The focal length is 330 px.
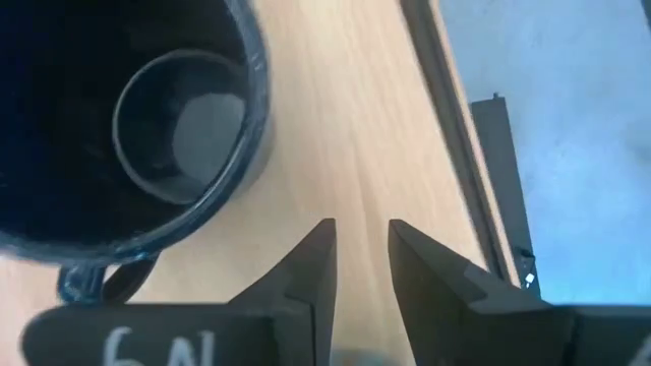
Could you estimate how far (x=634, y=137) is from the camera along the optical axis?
4.275 ft

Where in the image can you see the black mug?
(123, 132)

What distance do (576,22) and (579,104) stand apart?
32.2cm

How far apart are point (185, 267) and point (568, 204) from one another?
1516 millimetres

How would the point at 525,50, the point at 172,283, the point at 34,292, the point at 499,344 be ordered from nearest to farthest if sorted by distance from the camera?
1. the point at 499,344
2. the point at 172,283
3. the point at 34,292
4. the point at 525,50

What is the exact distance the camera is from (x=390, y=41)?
0.626 feet

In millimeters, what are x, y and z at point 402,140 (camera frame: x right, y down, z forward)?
(43, -25, 190)

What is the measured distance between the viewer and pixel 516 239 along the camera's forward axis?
71.0cm

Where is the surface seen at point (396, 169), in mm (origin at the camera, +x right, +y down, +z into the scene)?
(40, -8, 190)

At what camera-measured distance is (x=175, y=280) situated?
176 mm

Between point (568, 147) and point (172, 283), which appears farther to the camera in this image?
point (568, 147)

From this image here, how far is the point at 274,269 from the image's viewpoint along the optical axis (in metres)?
0.070

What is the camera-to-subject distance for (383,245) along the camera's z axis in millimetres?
188

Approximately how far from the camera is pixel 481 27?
127.2 centimetres

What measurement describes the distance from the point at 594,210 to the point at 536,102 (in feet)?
1.618

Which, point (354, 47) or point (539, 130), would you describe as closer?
point (354, 47)

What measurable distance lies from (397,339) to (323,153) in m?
0.113

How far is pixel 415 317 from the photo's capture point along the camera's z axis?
0.263ft
